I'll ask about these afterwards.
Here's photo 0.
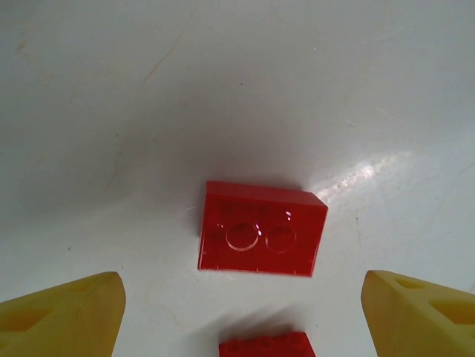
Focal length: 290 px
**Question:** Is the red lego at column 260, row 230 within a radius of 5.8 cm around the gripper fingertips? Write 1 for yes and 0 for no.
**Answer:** 1

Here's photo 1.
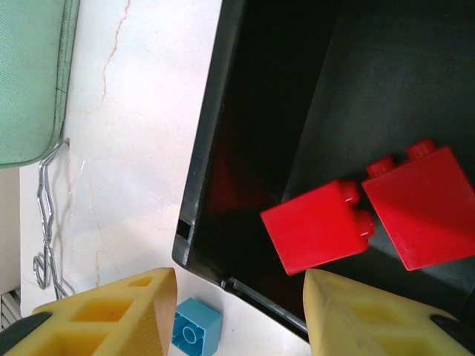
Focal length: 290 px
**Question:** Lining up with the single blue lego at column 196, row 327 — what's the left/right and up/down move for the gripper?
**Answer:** Move 3.0 cm left and 12.0 cm down to align with the single blue lego at column 196, row 327.

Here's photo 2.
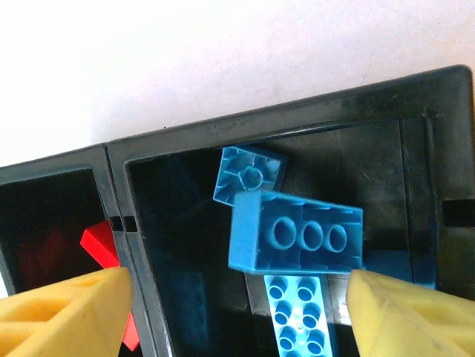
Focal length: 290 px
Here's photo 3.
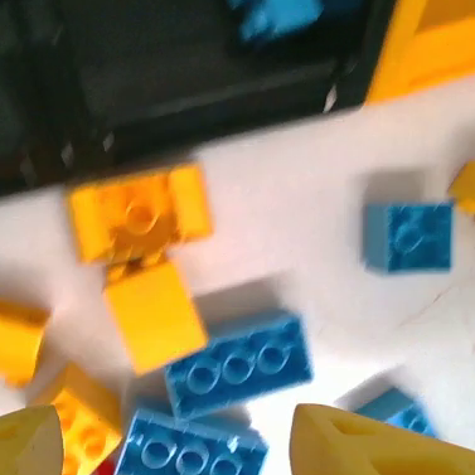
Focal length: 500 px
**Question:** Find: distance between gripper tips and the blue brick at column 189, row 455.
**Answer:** About 14.1 cm from the blue brick at column 189, row 455.

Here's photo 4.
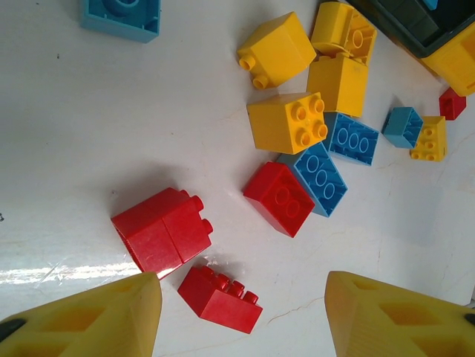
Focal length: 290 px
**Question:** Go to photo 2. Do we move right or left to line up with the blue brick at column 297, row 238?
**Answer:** Easy: right.

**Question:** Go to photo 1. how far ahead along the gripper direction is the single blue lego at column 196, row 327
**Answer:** Approx. 7.0 cm.

